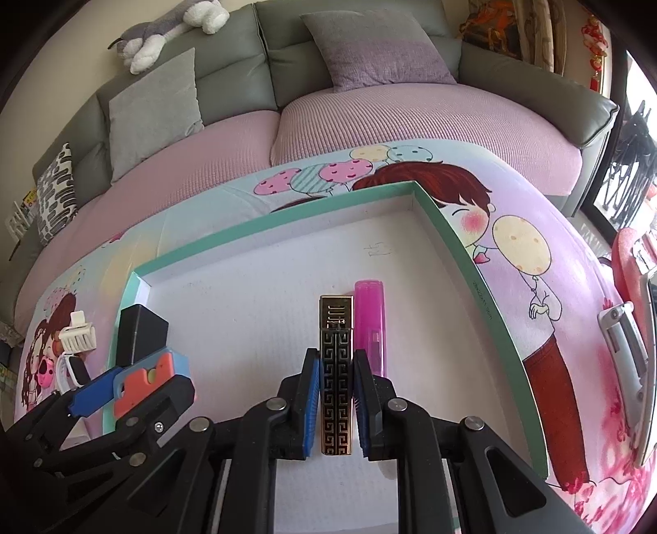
the slick patterned lighter at (336, 369) distance from viewpoint (cm) ... 11
camera proximity the surface at (531, 238) vs the surface at (533, 362) ... surface at (533, 362)
the surface at (301, 106) depth from viewpoint (cm) ... 55
the surface at (261, 261) depth (from camera) (cm) ... 21
camera distance difference the surface at (175, 199) vs the surface at (163, 289) (cm) ... 14
the surface at (267, 178) observed depth (cm) ... 30
